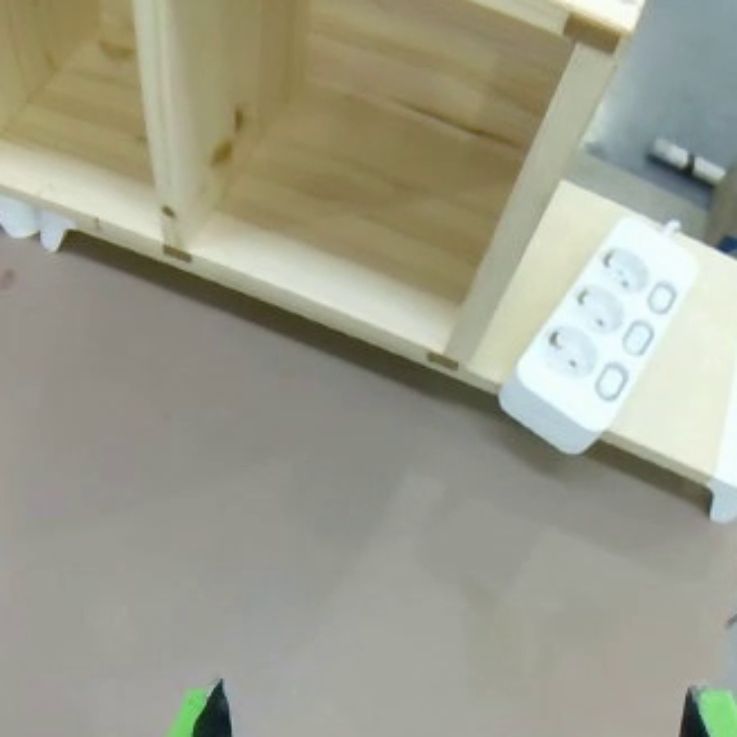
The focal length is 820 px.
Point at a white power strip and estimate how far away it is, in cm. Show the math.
Pixel: (569, 385)
Endpoints: (561, 299), (649, 358)
Apparent size = sqrt((649 - 561)**2 + (358 - 299)**2) = 106 px
Real size ~ 6.9 cm
Depth = focal length * real size / apparent size = 820 * 6.9 / 106 = 53.4 cm
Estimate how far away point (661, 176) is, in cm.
193.8
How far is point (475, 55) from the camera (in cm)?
49.9
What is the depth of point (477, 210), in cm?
55.4
